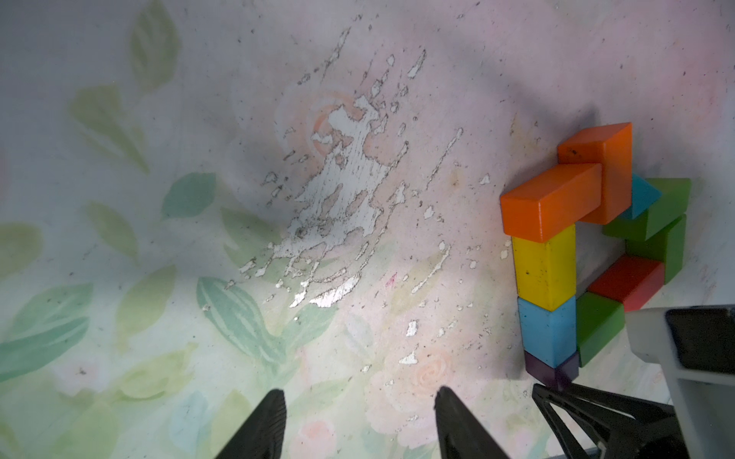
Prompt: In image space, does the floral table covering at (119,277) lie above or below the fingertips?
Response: above

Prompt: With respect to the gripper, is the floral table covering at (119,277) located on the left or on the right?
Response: left

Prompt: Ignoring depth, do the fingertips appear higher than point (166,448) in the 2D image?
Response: yes

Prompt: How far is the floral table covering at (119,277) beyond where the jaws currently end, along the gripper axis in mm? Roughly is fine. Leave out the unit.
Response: 30

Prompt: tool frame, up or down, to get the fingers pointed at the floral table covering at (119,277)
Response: up

